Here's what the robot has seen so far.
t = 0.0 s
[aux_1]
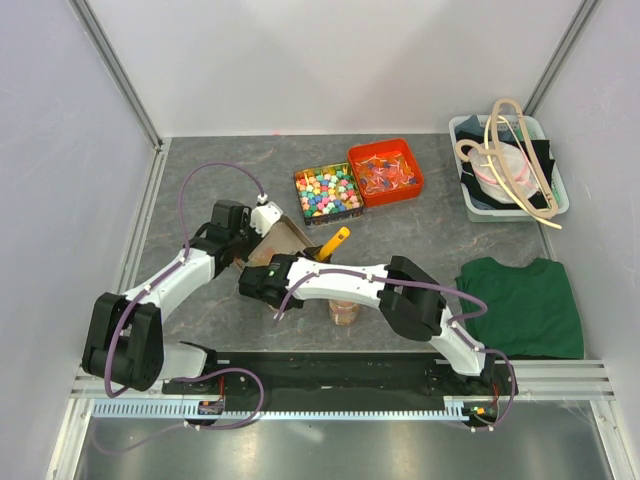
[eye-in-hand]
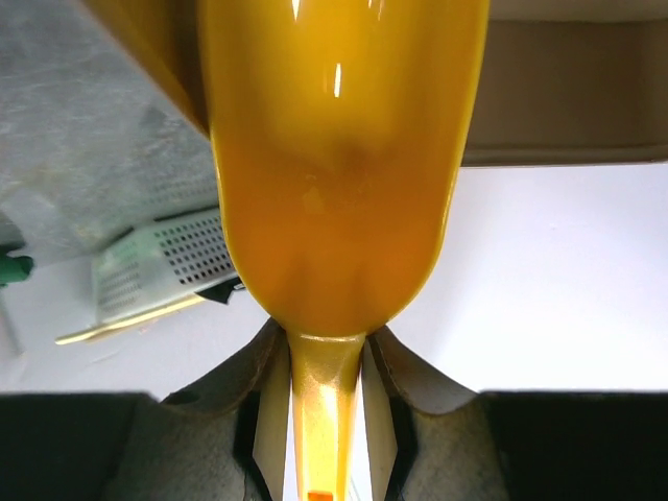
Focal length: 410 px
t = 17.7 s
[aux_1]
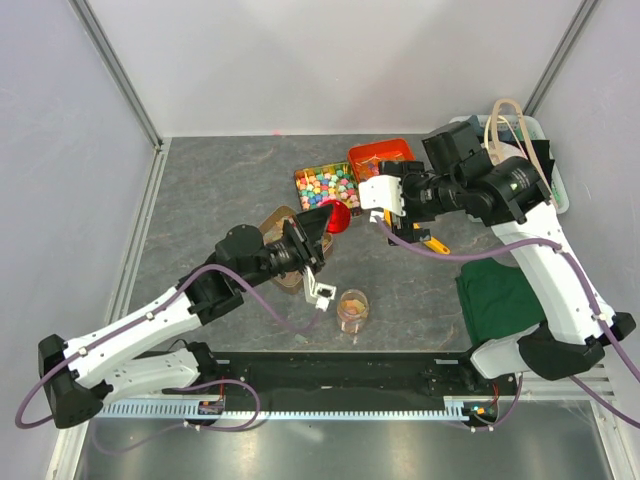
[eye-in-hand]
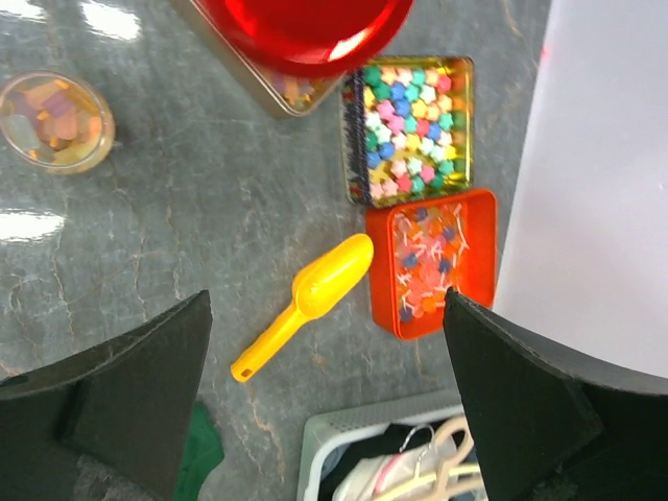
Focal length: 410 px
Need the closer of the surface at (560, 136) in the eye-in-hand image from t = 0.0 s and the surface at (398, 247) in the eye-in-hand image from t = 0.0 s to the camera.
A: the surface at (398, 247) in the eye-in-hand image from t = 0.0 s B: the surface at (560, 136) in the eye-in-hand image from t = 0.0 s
A
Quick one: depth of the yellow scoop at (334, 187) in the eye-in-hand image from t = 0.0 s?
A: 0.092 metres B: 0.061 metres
A
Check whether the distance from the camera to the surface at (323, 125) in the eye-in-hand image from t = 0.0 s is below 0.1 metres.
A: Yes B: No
A
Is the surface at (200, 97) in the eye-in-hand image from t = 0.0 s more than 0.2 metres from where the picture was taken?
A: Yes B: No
B
